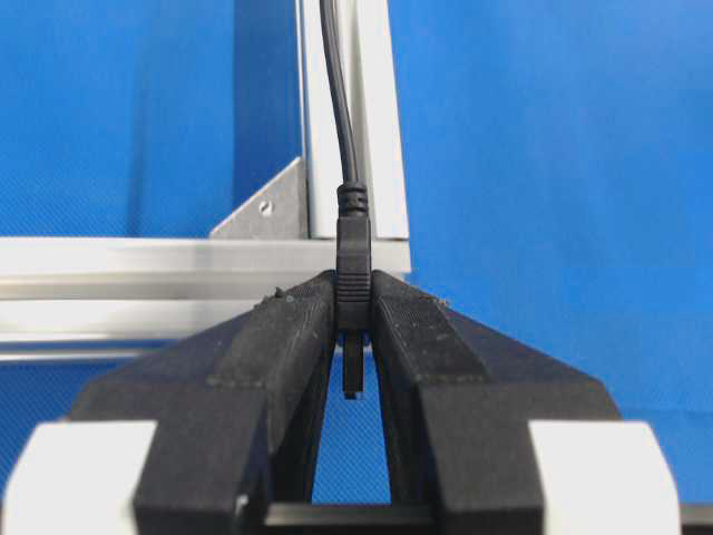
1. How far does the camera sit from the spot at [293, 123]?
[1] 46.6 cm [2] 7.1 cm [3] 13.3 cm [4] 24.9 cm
4
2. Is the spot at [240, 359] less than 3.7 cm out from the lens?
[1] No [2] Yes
1
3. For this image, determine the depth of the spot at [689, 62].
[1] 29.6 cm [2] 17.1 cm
1
